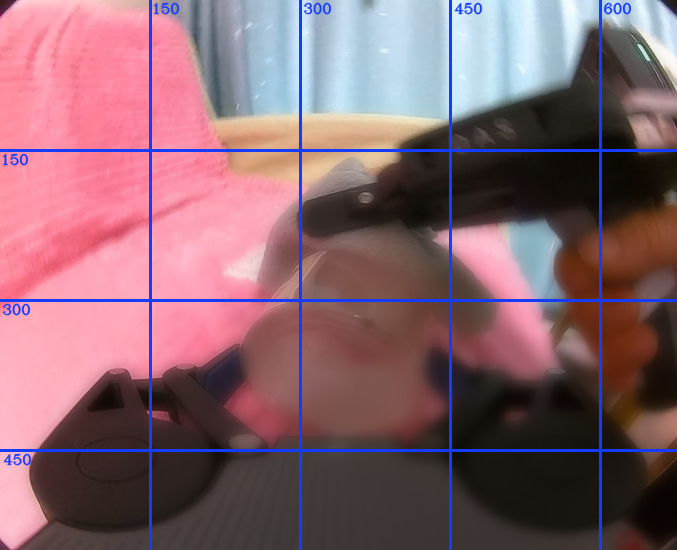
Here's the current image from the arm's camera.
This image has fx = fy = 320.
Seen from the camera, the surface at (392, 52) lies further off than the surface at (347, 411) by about 49.0 cm.
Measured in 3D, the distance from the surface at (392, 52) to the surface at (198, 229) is 60.1 cm.
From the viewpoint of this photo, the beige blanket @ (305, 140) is 59.1 cm away.
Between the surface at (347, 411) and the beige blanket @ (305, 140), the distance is 57.9 cm.
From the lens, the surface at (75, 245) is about 29.7 cm away.
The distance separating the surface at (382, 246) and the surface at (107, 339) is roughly 21.4 cm.
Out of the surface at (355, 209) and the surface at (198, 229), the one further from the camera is the surface at (198, 229).
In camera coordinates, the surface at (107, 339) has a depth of 19.1 cm.
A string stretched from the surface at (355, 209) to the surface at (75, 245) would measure 38.2 cm.
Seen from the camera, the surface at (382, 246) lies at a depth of 13.0 cm.
